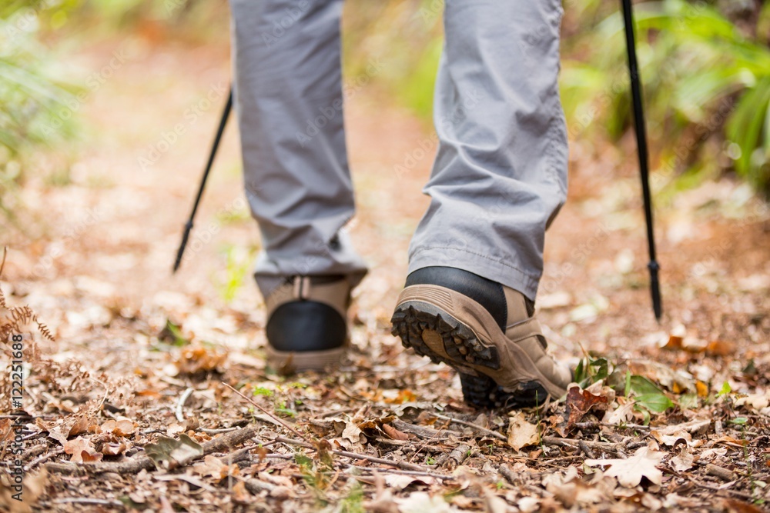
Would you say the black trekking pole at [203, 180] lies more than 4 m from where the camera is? No.
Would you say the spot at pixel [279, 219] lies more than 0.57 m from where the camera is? Yes.
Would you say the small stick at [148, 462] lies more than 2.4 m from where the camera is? No.
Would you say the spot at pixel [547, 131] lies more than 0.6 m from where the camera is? Yes.
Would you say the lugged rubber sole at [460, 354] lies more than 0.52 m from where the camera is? Yes.
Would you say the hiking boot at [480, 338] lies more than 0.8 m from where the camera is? Yes.
